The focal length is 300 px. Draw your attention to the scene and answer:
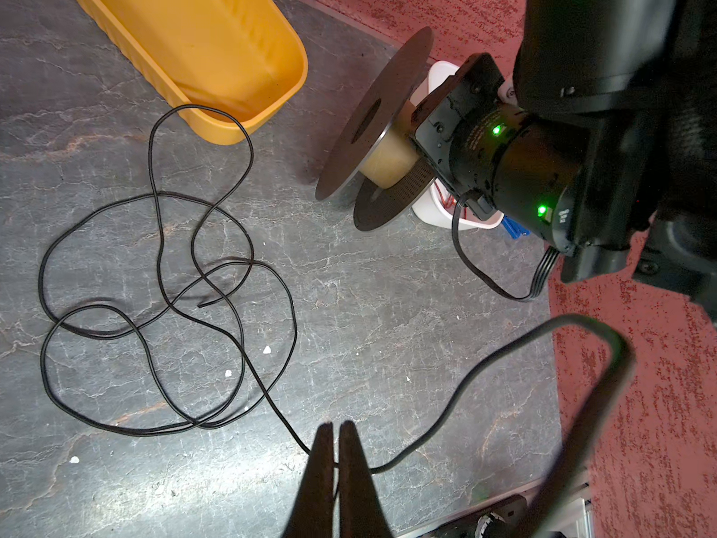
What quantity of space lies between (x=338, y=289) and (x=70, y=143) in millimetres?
326

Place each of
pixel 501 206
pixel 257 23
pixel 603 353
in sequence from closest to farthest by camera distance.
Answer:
pixel 501 206 < pixel 257 23 < pixel 603 353

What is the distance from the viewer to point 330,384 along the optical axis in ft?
1.292

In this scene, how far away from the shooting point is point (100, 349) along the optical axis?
0.898 feet

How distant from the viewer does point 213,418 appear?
1.024 feet

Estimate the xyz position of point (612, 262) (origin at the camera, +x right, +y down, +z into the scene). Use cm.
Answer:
(12.3, -0.3, 15.9)

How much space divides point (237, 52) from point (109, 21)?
5.77 inches

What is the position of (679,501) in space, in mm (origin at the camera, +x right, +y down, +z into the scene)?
(530, 361, 550)

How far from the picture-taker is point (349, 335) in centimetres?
41.6

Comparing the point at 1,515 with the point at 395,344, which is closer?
the point at 1,515

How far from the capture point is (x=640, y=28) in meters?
0.109

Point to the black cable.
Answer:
[198, 422]

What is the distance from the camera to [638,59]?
113 mm

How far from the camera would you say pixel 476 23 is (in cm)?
53.4

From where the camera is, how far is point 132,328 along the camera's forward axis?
11.26 inches

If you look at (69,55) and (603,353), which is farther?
(603,353)

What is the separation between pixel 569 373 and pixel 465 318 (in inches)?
13.21

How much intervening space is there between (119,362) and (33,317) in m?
0.079
